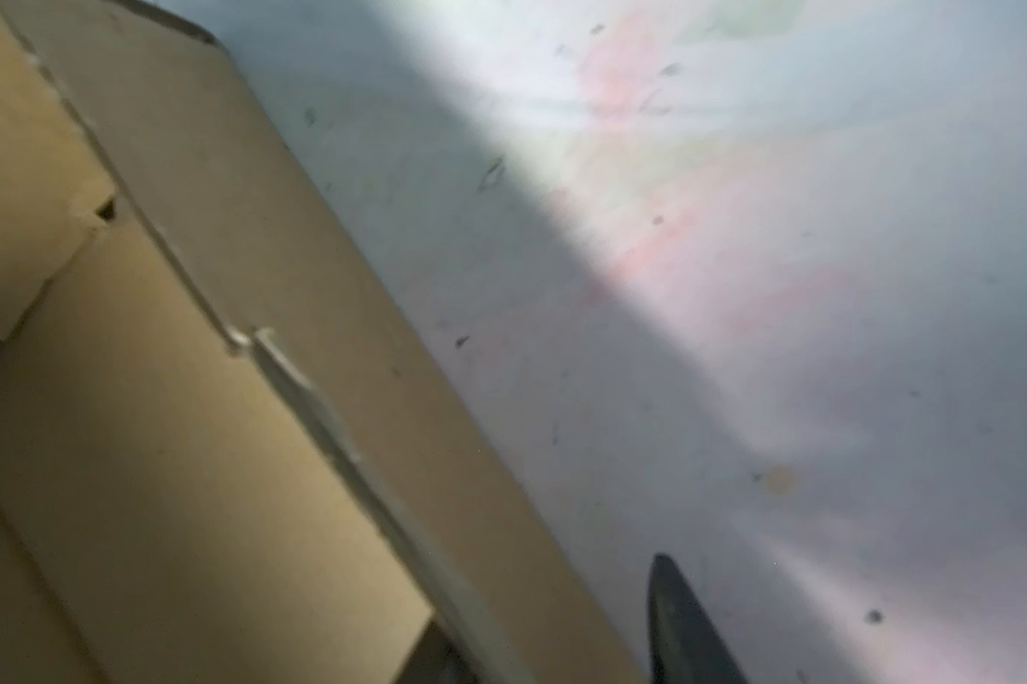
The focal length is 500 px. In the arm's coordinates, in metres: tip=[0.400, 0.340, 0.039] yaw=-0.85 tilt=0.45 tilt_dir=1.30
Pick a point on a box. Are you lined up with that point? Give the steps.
Box: pixel (177, 485)
Spot straight below the gripper: (577, 523)
Gap right in the picture: about -0.113 m
Gap up in the picture: about -0.002 m
Picture right, in the arm's axes = (cos(yaw), sin(yaw)) = (cos(-0.85), sin(-0.85)) = (0.660, -0.751)
Picture up, in the arm's axes = (-sin(yaw), cos(yaw)) = (0.751, 0.660)
Move = gap right * picture right + gap up * picture up = -0.113 * (0.660, -0.751) + (-0.002) * (0.751, 0.660) = (-0.076, 0.084) m
Goal = tip + move = (0.400, 0.340) + (-0.076, 0.084) = (0.324, 0.424) m
Distance to move = sqrt((-0.076)^2 + 0.084^2) = 0.113 m
Lined up (within 0.02 m)? 0.113 >= 0.02, so no
